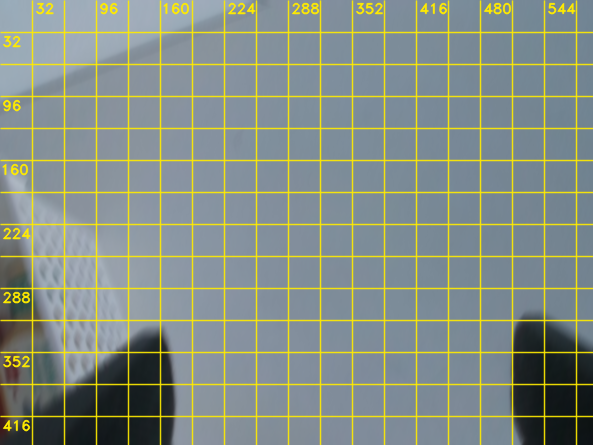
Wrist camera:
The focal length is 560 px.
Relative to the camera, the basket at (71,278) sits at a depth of 364 mm.
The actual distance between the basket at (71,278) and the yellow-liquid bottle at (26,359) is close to 73 mm.
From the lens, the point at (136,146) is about 511 mm away.
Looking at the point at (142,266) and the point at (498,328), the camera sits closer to the point at (498,328).
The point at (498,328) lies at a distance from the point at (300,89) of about 262 mm.
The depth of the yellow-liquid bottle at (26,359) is 390 mm.
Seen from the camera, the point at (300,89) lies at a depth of 501 mm.
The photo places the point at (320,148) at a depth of 481 mm.
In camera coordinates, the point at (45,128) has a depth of 531 mm.
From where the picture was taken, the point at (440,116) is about 473 mm away.
